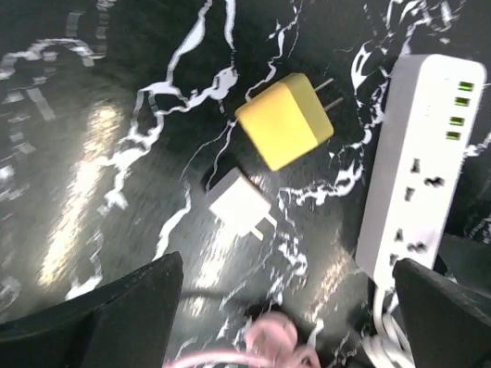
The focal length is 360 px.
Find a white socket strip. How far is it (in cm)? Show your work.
Location: (436, 89)
Opposite edges: (374, 163), (457, 180)
Size in pixels = sqrt((457 - 374)**2 + (180 - 163)**2) = 85 px
Actual size ~ 5.6 cm
Depth = focal length * actual size / size in pixels = 360 * 5.6 / 85 = 23.7 cm
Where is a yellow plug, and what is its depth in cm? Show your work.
Location: (284, 120)
Opposite edges: (274, 83), (314, 146)
Size in pixels = sqrt((314 - 274)**2 + (146 - 83)**2) = 75 px
Actual size ~ 4.2 cm
Depth = focal length * actual size / size in pixels = 360 * 4.2 / 75 = 20.2 cm
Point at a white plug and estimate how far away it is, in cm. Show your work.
Location: (234, 200)
Opposite edges: (226, 224), (258, 192)
Size in pixels = sqrt((258 - 226)**2 + (224 - 192)**2) = 45 px
Actual size ~ 2.7 cm
Depth = focal length * actual size / size in pixels = 360 * 2.7 / 45 = 21.6 cm
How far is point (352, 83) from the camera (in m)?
0.24
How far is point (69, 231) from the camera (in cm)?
21.8
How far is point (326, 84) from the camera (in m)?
0.23
